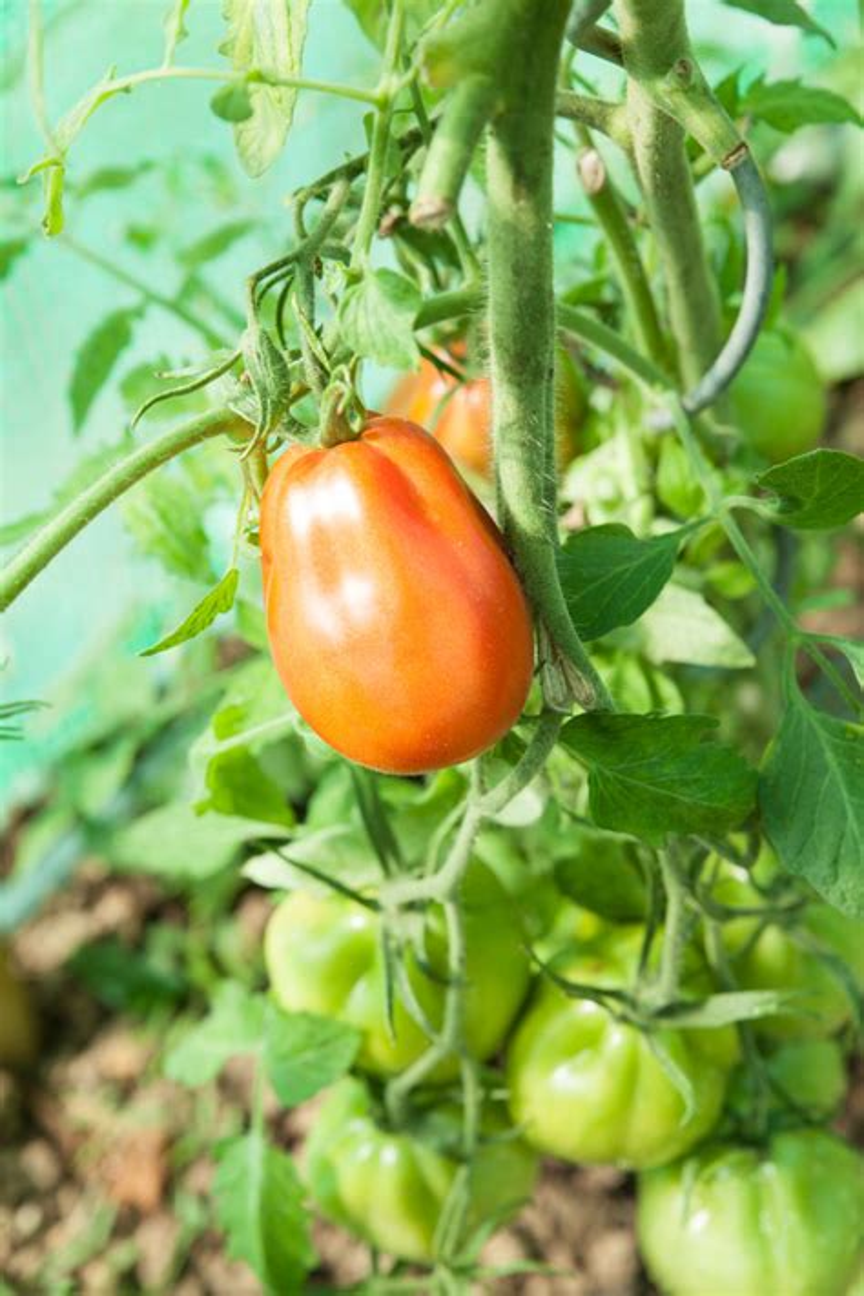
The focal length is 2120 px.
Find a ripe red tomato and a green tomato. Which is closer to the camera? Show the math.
Ripe red tomato: pixel (392, 600), depth: about 46.0 cm
Green tomato: pixel (356, 981), depth: about 67.7 cm
Compare the depths: 46.0 < 67.7
Closer: ripe red tomato
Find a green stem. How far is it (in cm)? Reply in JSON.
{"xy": [622, 250], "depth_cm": 61.3}
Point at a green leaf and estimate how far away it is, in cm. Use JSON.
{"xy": [660, 775], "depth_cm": 51.8}
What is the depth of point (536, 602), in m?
0.488
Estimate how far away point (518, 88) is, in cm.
43.1
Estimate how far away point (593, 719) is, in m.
0.511
